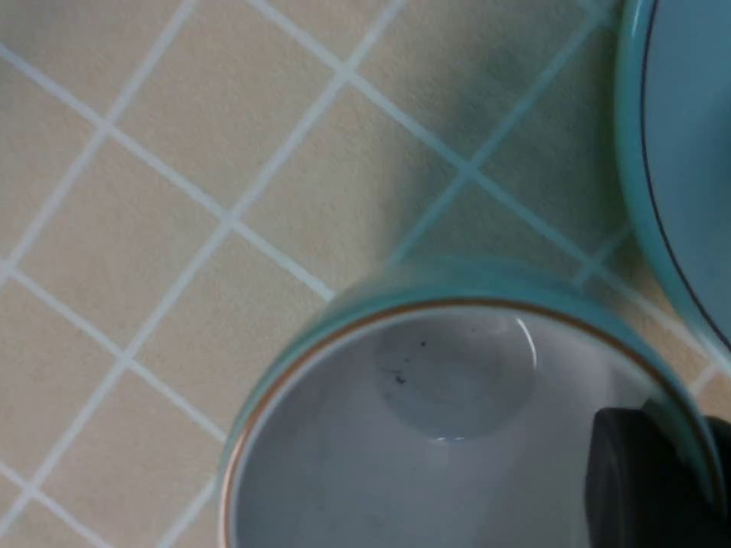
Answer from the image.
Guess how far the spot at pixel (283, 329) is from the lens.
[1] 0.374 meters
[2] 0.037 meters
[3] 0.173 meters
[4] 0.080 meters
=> [3]
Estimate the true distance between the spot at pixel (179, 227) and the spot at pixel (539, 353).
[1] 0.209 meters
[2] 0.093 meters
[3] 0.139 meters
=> [2]
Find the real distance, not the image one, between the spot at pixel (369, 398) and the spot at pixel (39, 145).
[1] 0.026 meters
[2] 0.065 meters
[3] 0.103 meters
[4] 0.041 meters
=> [3]
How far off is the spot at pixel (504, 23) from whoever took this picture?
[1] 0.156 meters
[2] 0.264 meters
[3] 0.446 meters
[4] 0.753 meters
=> [1]
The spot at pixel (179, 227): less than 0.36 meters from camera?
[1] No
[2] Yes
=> [2]
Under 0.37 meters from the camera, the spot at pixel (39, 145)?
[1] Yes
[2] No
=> [1]
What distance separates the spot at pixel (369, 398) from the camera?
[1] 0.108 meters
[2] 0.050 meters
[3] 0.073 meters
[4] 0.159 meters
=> [4]
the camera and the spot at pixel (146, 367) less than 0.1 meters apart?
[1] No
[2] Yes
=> [1]
